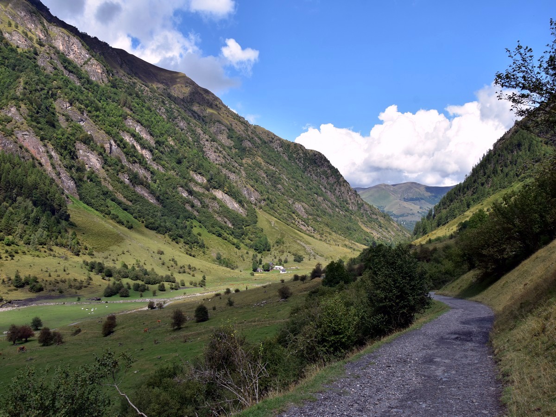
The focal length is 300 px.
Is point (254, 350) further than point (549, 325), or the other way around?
point (254, 350)

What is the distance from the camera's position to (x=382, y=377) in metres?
15.3

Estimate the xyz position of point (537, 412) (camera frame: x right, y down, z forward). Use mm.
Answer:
(7704, 6051, 8961)

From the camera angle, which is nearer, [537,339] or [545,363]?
[545,363]

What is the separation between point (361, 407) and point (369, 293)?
22892mm

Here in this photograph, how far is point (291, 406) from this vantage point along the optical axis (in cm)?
1259

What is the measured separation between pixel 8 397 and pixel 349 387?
26.9 meters

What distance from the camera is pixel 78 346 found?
71875 millimetres

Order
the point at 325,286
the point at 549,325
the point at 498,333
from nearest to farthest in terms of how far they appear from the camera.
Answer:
the point at 549,325
the point at 498,333
the point at 325,286

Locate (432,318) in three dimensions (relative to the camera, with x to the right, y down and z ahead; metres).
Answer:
(16.49, 11.75, 32.19)

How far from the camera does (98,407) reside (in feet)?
87.2

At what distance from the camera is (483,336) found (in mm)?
21609

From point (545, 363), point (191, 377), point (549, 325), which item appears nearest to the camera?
point (545, 363)

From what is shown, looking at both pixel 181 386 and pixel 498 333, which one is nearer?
pixel 498 333

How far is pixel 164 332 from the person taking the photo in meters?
77.0

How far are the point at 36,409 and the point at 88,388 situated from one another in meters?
5.00

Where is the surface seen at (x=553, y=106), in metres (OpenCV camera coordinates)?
(14.36, -5.29, 15.70)

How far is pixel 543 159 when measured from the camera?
16562mm

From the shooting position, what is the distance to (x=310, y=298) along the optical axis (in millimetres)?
63562

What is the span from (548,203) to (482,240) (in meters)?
11.6

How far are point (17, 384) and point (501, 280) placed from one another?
5867 centimetres

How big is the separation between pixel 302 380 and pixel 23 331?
91380 millimetres

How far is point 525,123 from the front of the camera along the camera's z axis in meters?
18.2
